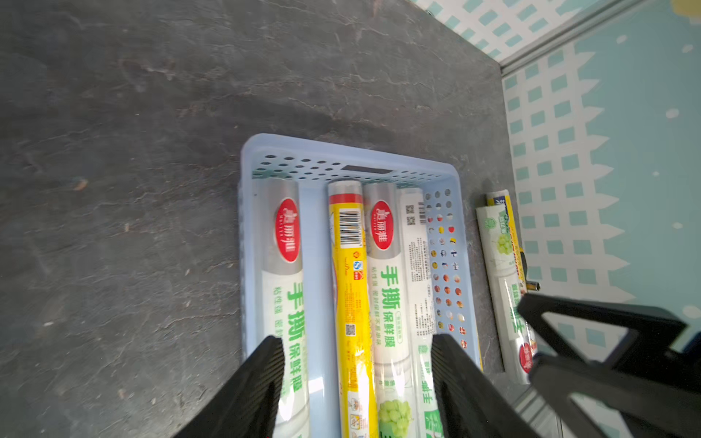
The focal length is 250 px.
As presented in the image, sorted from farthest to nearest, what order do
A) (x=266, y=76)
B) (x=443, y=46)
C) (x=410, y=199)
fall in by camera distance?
(x=443, y=46) > (x=410, y=199) > (x=266, y=76)

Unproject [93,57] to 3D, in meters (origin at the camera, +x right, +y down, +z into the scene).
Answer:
(-0.205, -0.115, 0.193)

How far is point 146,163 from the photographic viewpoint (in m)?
0.204

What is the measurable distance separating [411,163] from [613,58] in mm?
596

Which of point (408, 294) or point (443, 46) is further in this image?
point (443, 46)

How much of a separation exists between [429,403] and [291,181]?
287mm

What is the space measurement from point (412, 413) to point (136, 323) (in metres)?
0.276

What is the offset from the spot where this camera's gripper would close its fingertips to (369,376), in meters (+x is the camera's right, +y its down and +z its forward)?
(0.017, 0.109, 0.159)

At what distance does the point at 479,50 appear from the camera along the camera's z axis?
574mm

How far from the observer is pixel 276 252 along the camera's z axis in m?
0.205

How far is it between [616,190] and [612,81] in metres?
0.215

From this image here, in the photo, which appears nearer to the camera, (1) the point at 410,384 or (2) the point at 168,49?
(2) the point at 168,49

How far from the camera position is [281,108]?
0.904 feet

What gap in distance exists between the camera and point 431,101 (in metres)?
0.438

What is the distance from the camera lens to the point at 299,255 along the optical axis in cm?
22.0

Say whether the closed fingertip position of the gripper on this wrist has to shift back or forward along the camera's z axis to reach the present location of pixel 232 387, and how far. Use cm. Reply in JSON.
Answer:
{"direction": "back", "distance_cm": 2.7}

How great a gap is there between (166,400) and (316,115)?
11.45 inches

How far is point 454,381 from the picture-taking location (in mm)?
75

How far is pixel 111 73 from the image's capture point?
198mm

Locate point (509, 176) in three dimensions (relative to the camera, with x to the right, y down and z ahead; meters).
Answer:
(0.374, -0.082, 0.584)

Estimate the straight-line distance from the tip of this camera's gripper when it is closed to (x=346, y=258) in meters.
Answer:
0.163

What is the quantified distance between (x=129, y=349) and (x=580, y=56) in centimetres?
88.7

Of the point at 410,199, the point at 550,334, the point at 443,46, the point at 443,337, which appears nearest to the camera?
the point at 443,337

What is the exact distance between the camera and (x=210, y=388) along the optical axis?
8.27 inches

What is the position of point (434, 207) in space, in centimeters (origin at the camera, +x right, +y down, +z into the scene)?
(10.8, -0.7, 32.4)

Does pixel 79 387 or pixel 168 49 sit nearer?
pixel 79 387

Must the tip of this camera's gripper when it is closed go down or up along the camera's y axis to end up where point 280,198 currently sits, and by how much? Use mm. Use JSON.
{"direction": "up", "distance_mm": 63}
